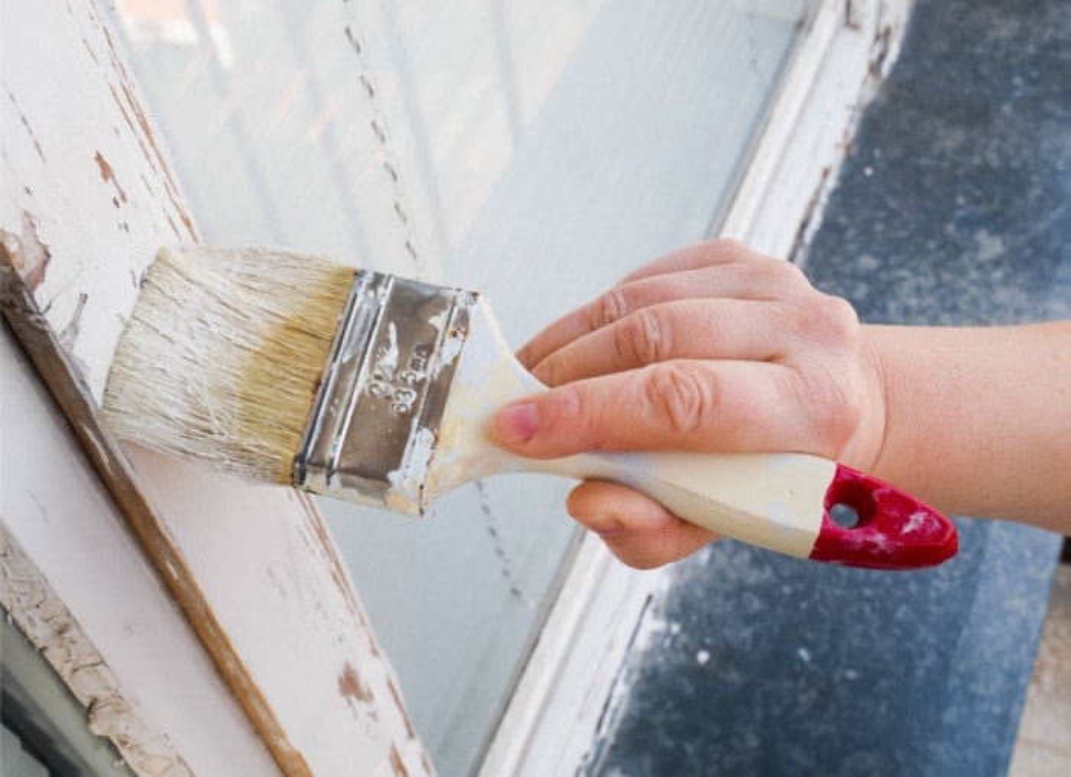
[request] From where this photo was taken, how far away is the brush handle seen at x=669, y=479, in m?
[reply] 0.480 meters
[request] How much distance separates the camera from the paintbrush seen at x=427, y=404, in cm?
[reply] 45.2 centimeters
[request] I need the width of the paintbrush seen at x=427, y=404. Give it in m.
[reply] 0.055 meters
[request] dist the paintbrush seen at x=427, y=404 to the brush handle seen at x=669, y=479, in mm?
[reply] 71 millimeters
